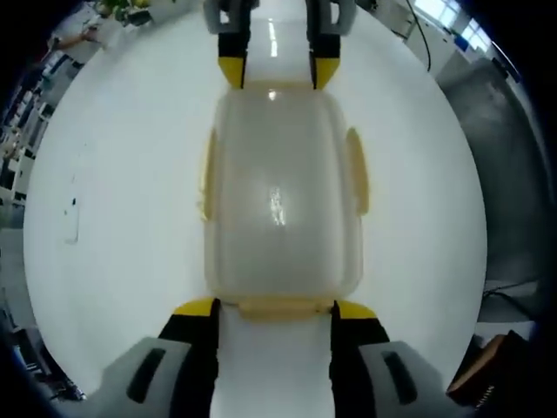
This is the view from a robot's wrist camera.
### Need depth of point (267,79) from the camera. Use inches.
6.0 in.

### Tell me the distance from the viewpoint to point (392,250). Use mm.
130 mm.

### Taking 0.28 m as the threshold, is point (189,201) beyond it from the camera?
No.

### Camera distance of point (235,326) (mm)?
121 mm.

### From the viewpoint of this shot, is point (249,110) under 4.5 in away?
No.

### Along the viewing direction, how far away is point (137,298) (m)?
0.122 m.

